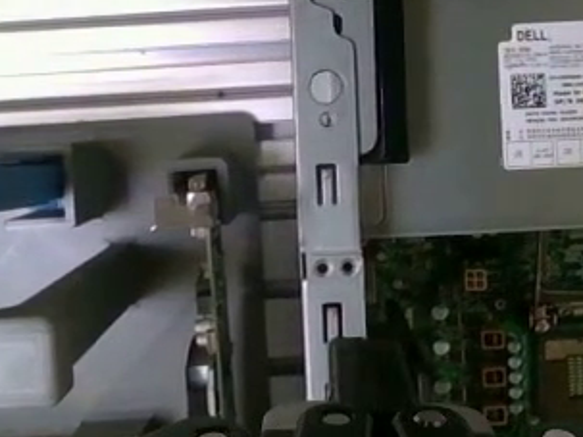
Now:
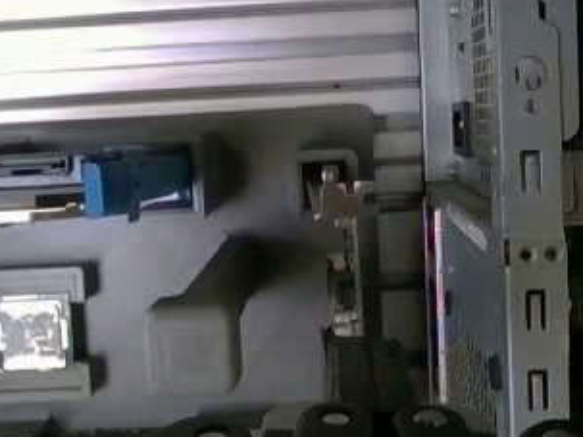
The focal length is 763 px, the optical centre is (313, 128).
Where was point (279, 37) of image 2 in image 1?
[162, 45]
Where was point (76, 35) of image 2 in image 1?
out of view
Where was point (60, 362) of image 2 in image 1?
out of view
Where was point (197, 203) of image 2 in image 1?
[68, 212]
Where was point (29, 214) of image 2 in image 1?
out of view
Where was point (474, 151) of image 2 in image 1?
hidden
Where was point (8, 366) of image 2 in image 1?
out of view
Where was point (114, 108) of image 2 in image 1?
out of view
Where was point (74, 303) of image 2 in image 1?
out of view
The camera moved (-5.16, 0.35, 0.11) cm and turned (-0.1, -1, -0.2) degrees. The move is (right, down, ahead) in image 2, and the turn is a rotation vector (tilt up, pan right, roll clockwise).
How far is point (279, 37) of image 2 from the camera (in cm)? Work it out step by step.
Same point in image 1: (162, 45)
Lens distortion: small
With the camera's turn undone = (162, 45) rotated by (0.1, 1, 0.2) degrees = (176, 43)
Parallax in x = 176 - 279 = -103 px
Pixels from centre = 176 - 313 = -137 px
Depth = (focal length * move right - pixels from centre * move ahead) / parallax = (763 * (-5.16) - (-137) * 0.11) / (-103) = (-3937.08 - (-15.07)) / (-103) = -3922.01 / (-103) = 38.1 cm
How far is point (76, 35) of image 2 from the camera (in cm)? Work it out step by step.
Same point in image 1: out of view, so can't triangulate
Depth ≈ 38.1 cm
